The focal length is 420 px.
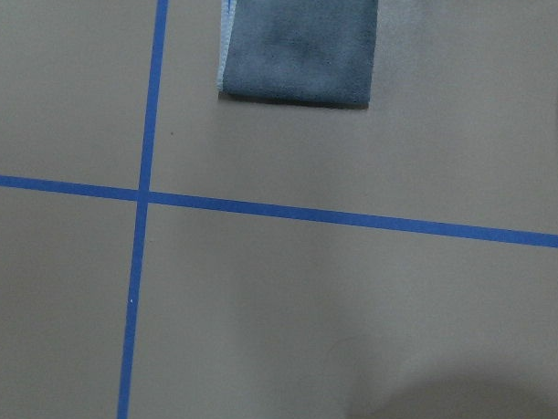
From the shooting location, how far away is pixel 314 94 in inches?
13.36

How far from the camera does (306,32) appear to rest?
337 mm

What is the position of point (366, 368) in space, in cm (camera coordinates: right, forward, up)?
(7.2, 34.7, -13.1)

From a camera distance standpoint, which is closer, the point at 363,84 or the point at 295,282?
the point at 363,84

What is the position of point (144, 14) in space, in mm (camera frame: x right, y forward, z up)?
(-116, 366, 169)

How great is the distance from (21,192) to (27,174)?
0.056 feet

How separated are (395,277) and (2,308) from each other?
35.8 cm

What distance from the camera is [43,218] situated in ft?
1.26

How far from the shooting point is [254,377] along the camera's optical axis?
0.36 meters

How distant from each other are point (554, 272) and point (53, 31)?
468mm

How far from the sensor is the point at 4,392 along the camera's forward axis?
39.5 cm

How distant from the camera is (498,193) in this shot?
329 millimetres

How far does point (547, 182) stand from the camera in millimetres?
324

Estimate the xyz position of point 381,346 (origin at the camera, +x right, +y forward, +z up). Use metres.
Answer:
(0.084, 0.345, -0.112)

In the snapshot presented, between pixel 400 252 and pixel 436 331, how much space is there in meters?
0.07

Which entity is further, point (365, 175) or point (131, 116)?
point (131, 116)

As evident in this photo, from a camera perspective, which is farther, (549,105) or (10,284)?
(10,284)

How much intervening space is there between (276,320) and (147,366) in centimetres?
12.4

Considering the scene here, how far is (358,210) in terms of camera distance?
1.130 feet

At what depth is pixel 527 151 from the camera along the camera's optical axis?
0.33 metres

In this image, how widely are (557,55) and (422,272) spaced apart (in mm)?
196
